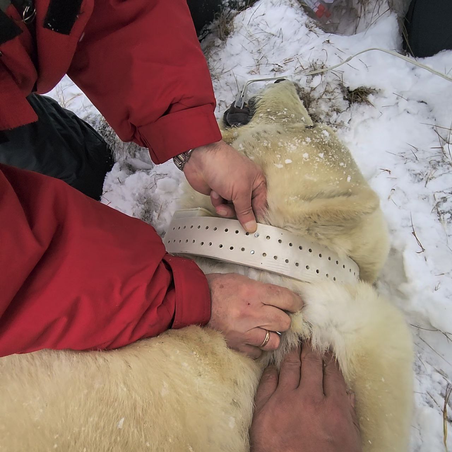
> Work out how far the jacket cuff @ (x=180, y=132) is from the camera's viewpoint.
80.6 cm
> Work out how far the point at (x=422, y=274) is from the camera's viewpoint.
102.2 cm
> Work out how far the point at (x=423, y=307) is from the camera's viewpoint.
100.7 cm
